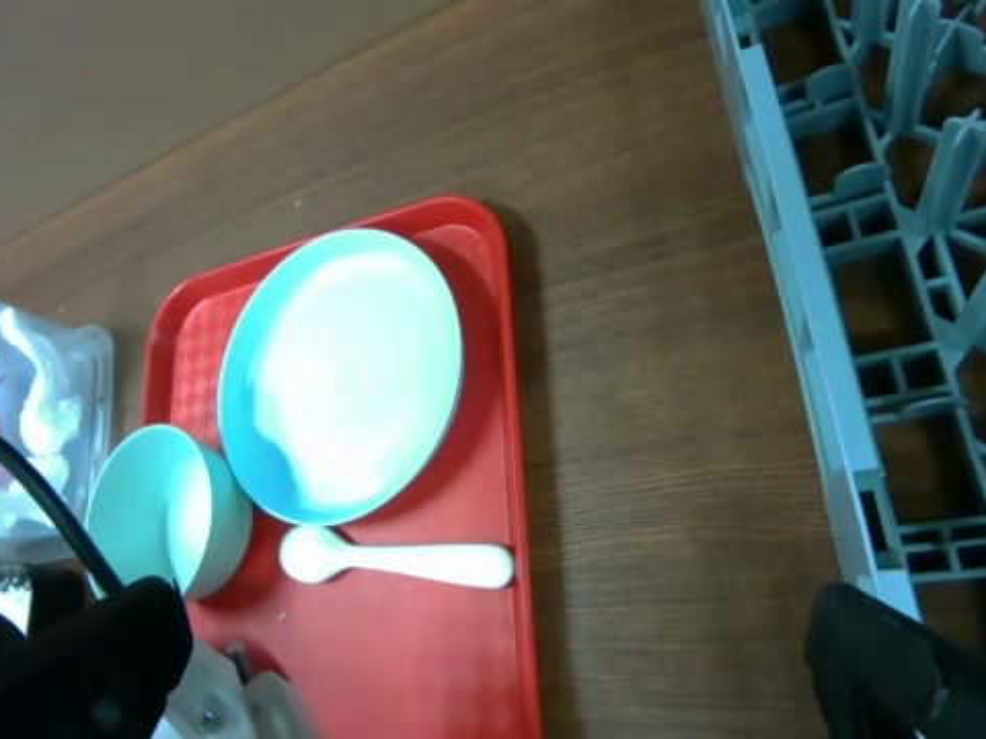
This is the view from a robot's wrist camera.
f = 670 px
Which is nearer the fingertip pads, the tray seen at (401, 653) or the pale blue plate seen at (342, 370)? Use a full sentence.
In the comparison of the tray seen at (401, 653) and the pale blue plate, the gripper's nearest is the tray.
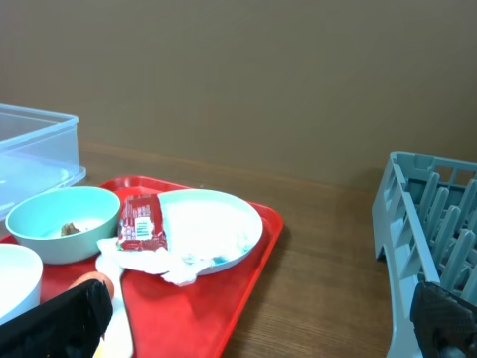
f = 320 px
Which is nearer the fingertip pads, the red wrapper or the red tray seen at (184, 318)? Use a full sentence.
In the comparison of the red wrapper and the red tray, the gripper's nearest is the red tray.
